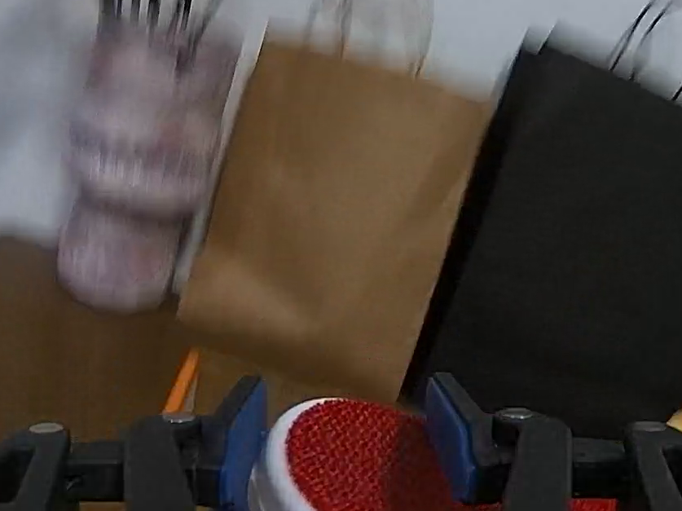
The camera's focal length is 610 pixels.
For a grab at the centre of this view, which way would the grab be too far relative to the black paper bag at (613, 207), right or left?
Left.
If this photo were printed on thin paper and viewed from the front, which side would the black paper bag at (613, 207) be on, left or right?
Right.
